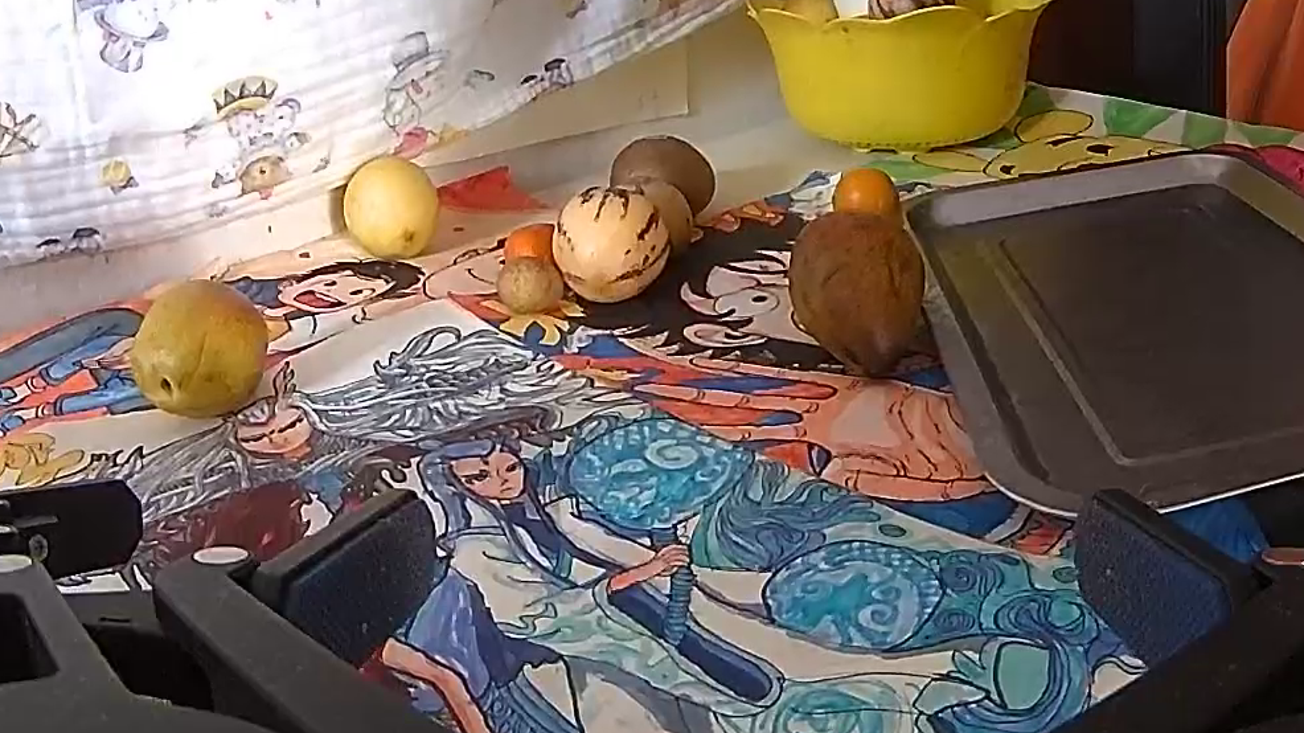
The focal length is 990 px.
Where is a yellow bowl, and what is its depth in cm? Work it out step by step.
Location: (923, 78)
Opposite edges: (777, 78), (1028, 60)
Size in the image = √((1028 − 777)² + (78 − 60)²) = 252 px
True size ≈ 17.0 cm
Depth = focal length × true size ÷ size in the image = 990 × 17.0 ÷ 252 = 66.8 cm
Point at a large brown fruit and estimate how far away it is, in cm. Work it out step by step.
Location: (857, 275)
Opposite edges: (856, 213), (856, 372)
Size in the image = 372 − 213 = 159 px
True size ≈ 6.0 cm
Depth = focal length × true size ÷ size in the image = 990 × 6.0 ÷ 159 = 37.4 cm
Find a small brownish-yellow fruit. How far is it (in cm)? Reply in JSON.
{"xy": [203, 336], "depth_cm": 33.3}
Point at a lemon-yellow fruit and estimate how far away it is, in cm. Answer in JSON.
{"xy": [394, 204], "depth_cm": 51.2}
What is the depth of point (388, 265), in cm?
52.7
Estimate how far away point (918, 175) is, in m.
0.619
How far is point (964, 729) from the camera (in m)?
0.184
